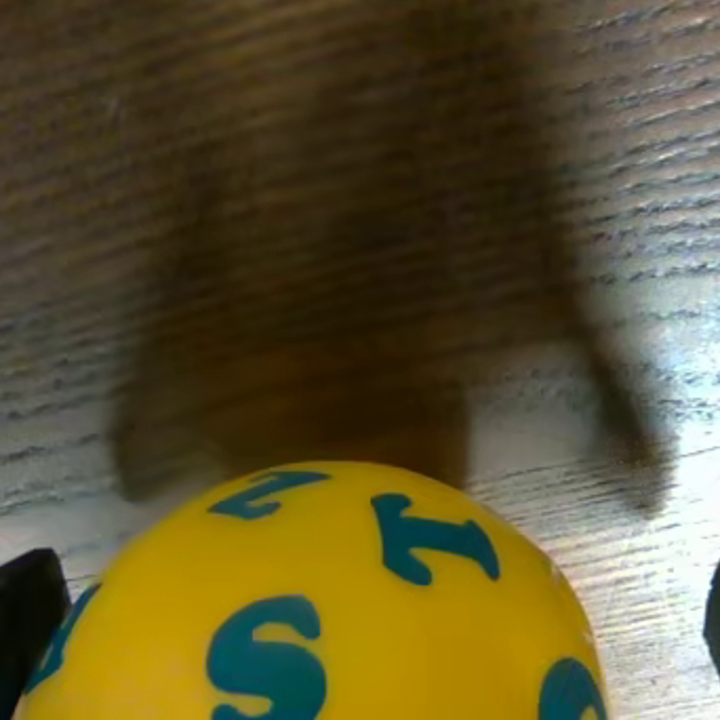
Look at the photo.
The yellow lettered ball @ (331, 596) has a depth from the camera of 2 in.
